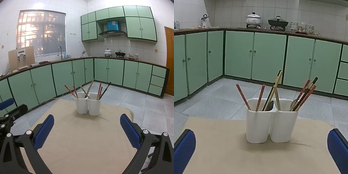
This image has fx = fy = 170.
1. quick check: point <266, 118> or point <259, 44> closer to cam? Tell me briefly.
Point <266, 118>, it seems.
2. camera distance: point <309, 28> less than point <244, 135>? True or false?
False.
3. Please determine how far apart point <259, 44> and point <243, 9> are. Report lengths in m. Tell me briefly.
About 0.94 metres apart.
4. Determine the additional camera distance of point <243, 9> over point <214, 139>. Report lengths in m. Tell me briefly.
2.22 metres more distance.
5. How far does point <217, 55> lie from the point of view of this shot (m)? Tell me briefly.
Roughly 2.31 metres from the viewpoint.
